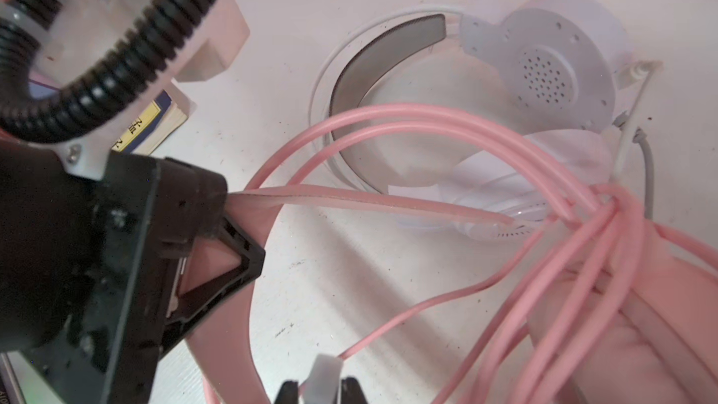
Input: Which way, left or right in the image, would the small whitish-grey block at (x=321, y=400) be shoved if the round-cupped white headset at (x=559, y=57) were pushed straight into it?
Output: left
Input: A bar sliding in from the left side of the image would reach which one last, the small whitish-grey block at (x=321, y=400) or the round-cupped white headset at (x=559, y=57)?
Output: the round-cupped white headset
